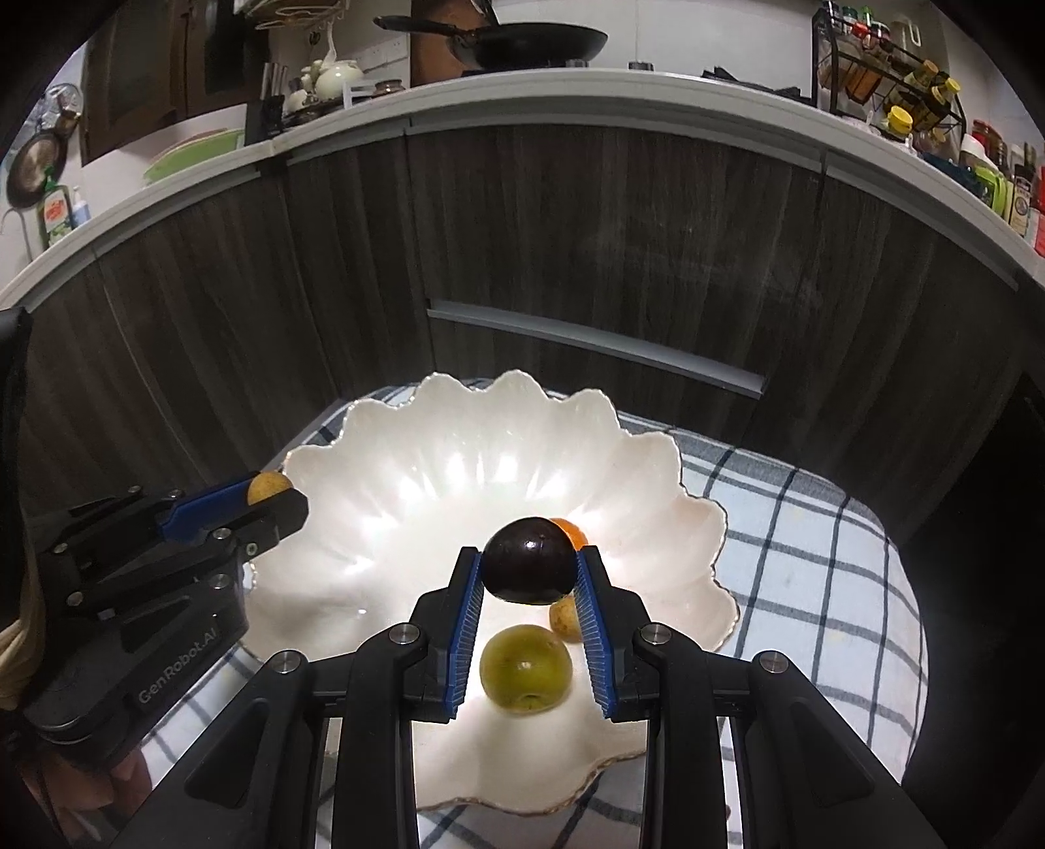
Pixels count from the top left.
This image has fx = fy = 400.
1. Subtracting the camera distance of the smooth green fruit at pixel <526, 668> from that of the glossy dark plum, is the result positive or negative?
negative
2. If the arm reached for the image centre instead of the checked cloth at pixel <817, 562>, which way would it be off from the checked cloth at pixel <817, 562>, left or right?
left
